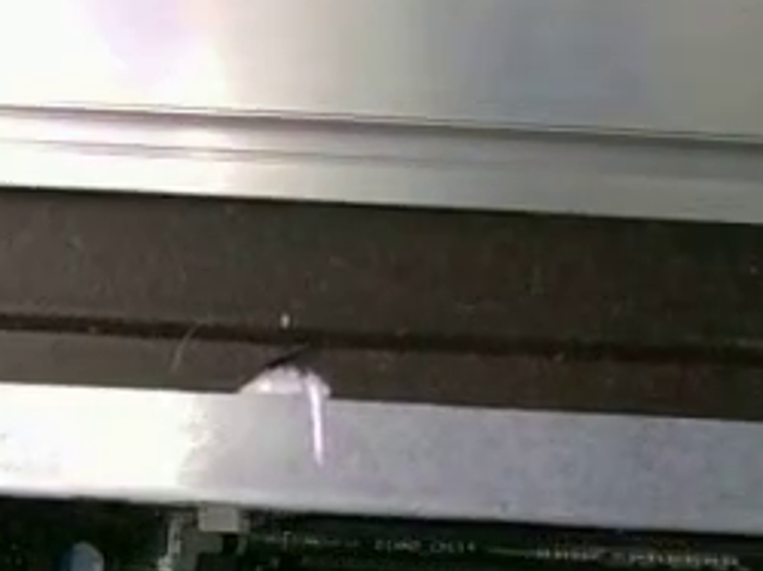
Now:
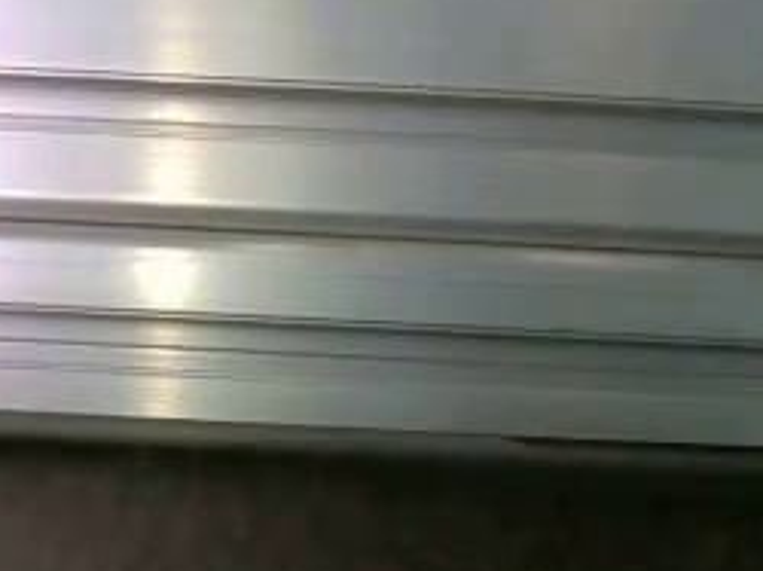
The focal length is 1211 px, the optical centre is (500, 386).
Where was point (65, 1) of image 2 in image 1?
[344, 58]
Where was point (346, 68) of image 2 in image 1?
[575, 112]
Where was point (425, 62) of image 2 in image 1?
[641, 107]
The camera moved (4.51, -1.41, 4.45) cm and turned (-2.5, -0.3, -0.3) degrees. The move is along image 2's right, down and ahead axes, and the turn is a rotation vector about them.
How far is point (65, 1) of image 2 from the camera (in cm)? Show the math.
Same point in image 1: (344, 58)
Lens distortion: small
With the camera's turn undone = (344, 58) rotated by (2.5, 0.3, 0.3) degrees = (350, 0)
Shift in x = 350 - 65 = 285 px
Pixels from centre = 350 - 500 = -150 px
Depth = (focal length · move right - pixels from centre · move ahead) / shift = (1211 · 4.51 - (-150) · 4.45) / 285 = (5461.61 - (-667.5)) / 285 = 6129.11 / 285 = 21.5 cm
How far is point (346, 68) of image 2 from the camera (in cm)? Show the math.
Same point in image 1: (575, 112)
Lens distortion: small
With the camera's turn undone = (575, 112) rotated by (2.5, 0.3, 0.3) degrees = (584, 56)
Shift in x = 584 - 346 = 238 px
Pixels from centre = 584 - 500 = 84 px
Depth = (focal length · move right - pixels from centre · move ahead) / shift = (1211 · 4.51 - 84 · 4.45) / 238 = (5461.61 - 373.8) / 238 = 5087.81 / 238 = 21.4 cm
